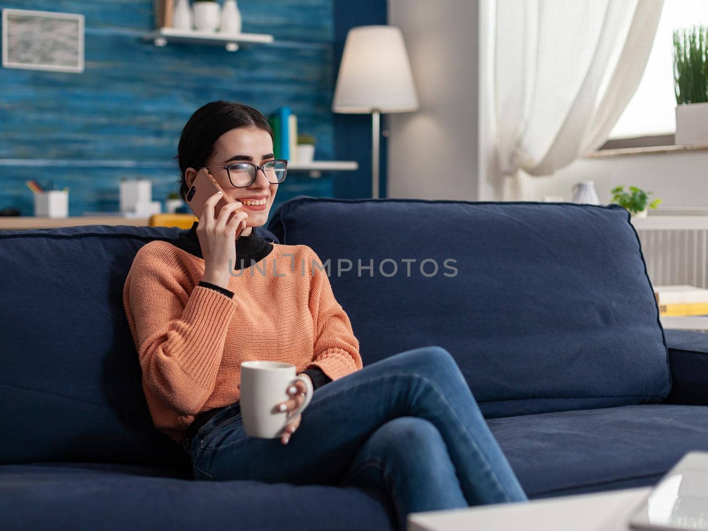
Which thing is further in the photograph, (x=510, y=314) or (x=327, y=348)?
(x=510, y=314)

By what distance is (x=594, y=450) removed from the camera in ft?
4.98

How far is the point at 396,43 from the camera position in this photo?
3.96 metres

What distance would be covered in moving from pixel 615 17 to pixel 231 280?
2152mm

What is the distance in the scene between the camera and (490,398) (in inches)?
72.0

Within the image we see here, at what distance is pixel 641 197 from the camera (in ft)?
9.37

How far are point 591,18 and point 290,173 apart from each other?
1.67m

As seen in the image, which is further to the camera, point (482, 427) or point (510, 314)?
point (510, 314)

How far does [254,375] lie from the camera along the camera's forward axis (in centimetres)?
116

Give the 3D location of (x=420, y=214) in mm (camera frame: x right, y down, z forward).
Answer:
(155, -119, 1942)

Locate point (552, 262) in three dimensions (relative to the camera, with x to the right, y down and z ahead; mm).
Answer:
(466, -7, 1974)

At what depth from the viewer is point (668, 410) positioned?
1832 mm

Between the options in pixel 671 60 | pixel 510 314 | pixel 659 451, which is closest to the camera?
pixel 659 451

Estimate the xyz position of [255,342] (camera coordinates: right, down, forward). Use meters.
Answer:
(-0.18, 0.14, 1.53)

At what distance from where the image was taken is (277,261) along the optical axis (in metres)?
1.66

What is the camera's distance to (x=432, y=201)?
2.02 metres

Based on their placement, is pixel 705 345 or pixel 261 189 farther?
pixel 705 345

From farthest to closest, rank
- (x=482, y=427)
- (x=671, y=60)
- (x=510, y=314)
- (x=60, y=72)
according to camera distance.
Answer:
(x=60, y=72), (x=671, y=60), (x=510, y=314), (x=482, y=427)

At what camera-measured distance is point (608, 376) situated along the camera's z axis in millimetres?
1907

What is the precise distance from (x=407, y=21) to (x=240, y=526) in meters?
3.53

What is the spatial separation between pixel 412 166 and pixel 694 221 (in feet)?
5.69

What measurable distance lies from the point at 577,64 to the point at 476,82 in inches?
21.3

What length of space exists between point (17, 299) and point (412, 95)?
9.06 ft
